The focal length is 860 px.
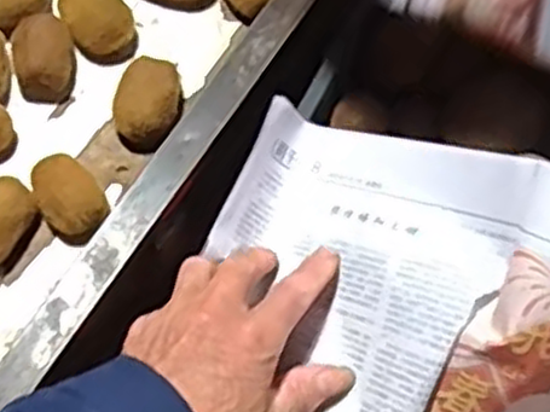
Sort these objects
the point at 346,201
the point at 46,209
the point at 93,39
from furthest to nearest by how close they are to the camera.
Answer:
the point at 93,39, the point at 46,209, the point at 346,201

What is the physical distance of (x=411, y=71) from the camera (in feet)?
2.110

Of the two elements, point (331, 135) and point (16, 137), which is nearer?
point (331, 135)

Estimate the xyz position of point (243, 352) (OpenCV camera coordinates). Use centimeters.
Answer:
(-1.6, 7.3, 43.9)

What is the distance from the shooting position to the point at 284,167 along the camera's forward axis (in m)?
0.567

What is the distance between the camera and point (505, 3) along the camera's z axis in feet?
1.671

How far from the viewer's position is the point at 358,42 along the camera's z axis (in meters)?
0.647

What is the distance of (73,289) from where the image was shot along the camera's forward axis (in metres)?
0.565

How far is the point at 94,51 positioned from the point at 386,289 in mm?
317

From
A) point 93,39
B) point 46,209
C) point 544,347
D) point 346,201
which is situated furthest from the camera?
point 93,39

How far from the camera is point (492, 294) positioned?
0.450 metres

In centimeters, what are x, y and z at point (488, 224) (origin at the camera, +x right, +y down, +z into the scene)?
(10.7, 0.9, 46.2)

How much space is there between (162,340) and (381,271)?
0.130 meters

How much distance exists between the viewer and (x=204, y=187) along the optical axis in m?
0.627

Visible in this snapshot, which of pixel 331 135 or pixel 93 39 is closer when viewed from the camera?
pixel 331 135

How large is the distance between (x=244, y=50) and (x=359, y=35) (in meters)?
0.086

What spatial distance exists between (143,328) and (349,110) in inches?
9.86

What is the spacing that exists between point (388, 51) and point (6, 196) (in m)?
0.296

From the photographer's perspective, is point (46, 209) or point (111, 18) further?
point (111, 18)

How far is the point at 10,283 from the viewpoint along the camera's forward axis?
599mm

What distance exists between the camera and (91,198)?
0.606 m

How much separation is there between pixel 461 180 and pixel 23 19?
37.3 cm

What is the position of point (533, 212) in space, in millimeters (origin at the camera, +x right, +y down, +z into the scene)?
(122, 2, 437)
